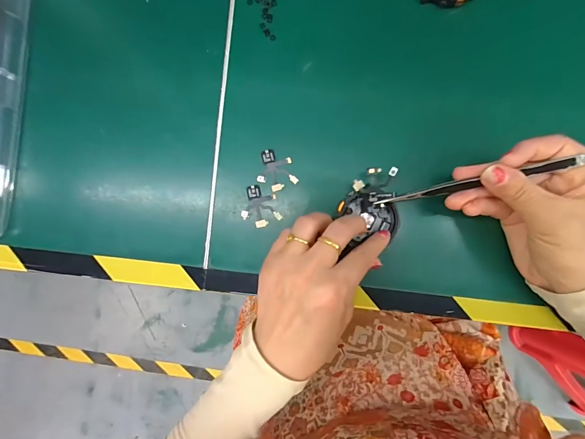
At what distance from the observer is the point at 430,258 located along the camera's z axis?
0.273 m

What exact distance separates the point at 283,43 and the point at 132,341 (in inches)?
44.74

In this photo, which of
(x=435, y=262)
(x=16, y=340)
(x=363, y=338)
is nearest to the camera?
(x=435, y=262)

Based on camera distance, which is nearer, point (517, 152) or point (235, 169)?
point (517, 152)

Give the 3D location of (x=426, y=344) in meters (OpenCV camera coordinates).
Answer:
(0.153, 0.143, 0.368)

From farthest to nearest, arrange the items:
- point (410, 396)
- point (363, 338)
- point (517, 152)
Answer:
point (363, 338), point (410, 396), point (517, 152)

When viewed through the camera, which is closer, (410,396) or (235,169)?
(235,169)

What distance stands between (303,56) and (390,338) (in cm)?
30.8

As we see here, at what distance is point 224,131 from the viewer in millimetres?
276

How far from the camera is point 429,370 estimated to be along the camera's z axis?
34.7 cm

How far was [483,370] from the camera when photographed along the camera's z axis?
0.355 meters

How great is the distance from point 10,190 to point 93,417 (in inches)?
44.27

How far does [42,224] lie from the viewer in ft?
1.089

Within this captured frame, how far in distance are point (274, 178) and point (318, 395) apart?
0.237 metres

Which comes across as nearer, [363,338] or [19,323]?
[363,338]

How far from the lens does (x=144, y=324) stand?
109.5 centimetres

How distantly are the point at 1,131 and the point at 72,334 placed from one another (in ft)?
3.687

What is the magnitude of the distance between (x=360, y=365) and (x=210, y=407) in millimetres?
169

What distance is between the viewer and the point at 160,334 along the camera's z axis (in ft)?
3.534

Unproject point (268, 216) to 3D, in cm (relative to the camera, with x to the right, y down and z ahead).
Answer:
(-2.0, -0.3, 27.3)

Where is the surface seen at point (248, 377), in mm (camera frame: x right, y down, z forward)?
(-32, 113, 233)

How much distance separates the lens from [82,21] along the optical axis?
396 mm

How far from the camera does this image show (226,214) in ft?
0.904
